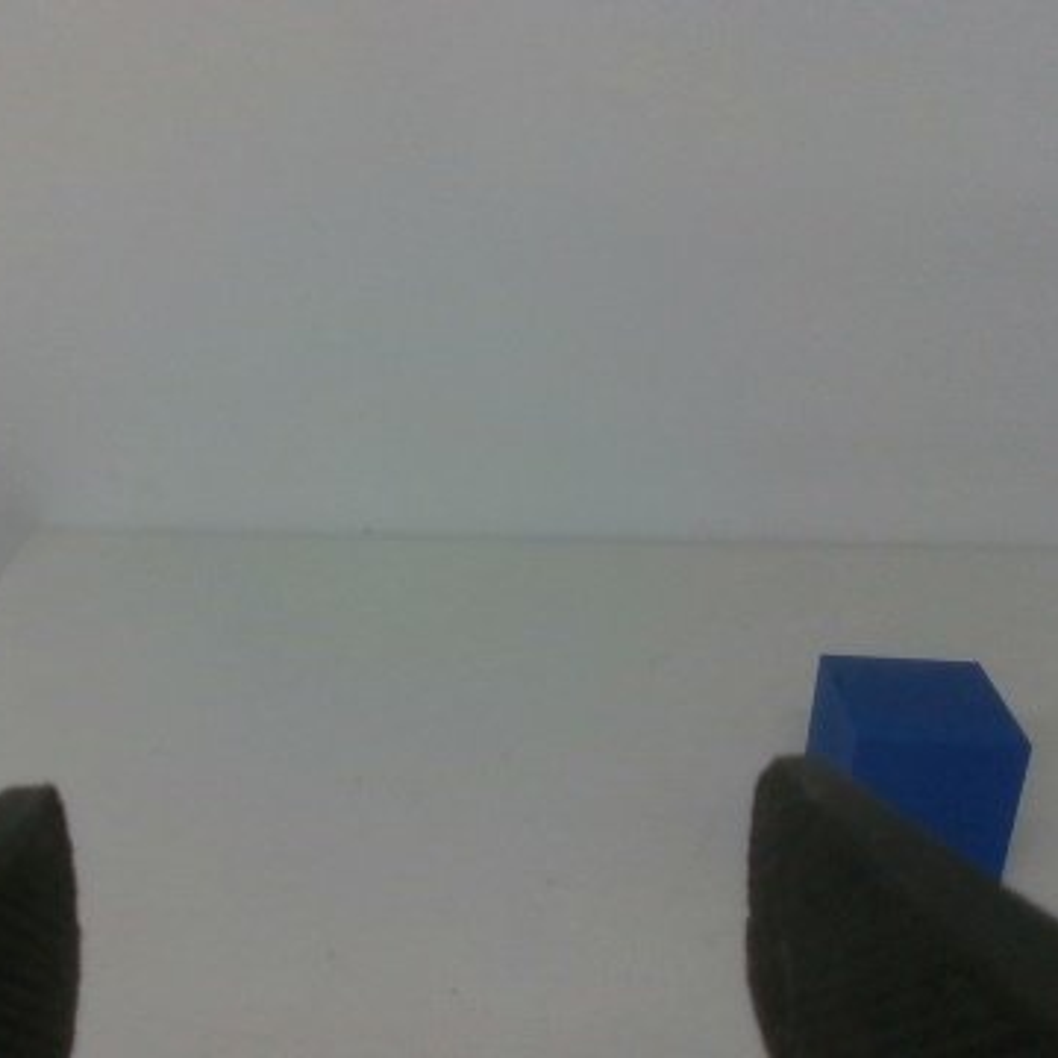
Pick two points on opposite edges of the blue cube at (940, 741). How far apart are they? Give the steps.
Real size ≈ 6.8 cm
Endpoints: (824, 661), (1018, 794)
Size in pixels = sqrt((1018 - 824)^2 + (794 - 661)^2) = 235 px
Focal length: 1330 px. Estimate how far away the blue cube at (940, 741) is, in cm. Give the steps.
Distance from the camera = focal length * real size / size in pixels = 1330 * 6.8 / 235 = 38.5 cm
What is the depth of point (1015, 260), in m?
0.595
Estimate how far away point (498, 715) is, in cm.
51.5
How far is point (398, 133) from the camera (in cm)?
59.1
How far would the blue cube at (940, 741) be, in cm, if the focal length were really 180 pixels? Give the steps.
Distance from the camera = focal length * real size / size in pixels = 180 * 6.8 / 235 = 5.2 cm
